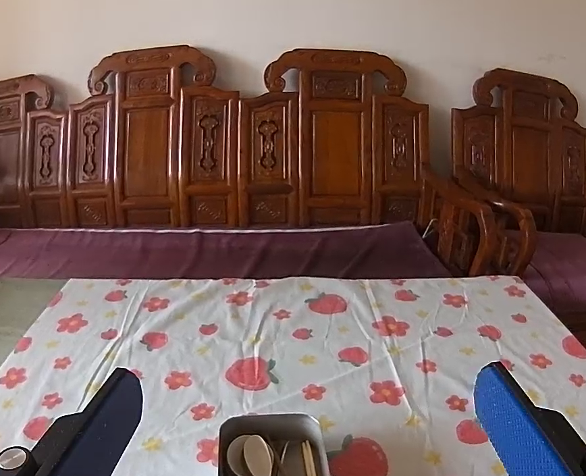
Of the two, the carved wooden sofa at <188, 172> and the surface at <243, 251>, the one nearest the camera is the surface at <243, 251>.
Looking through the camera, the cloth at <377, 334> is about seventy-two centimetres away.
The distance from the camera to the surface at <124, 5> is one hundred thirty-six centimetres.
